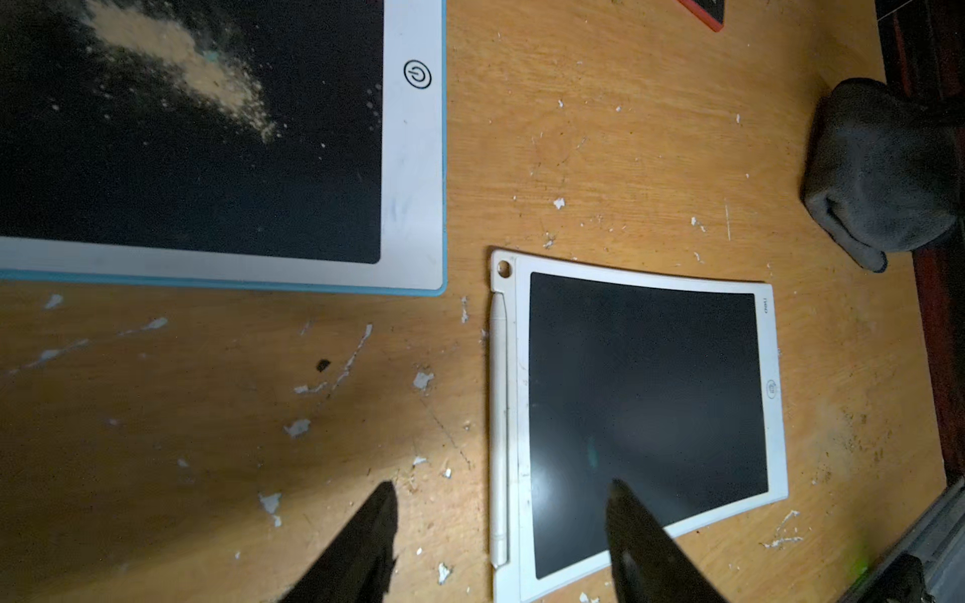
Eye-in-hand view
1. Say the depth of the blue-edged tablet near column 209, row 172. (Unit: centimeters)
About 12.2 cm.
2. What lateral correction lines the TCP up with the blue-edged tablet near column 209, row 172, in centimeters?
Left: 10.4 cm.
3. How far must I push the gripper forward so the fingertips line up with the white tablet near column 647, row 398, in centimeters?
About 9.9 cm.
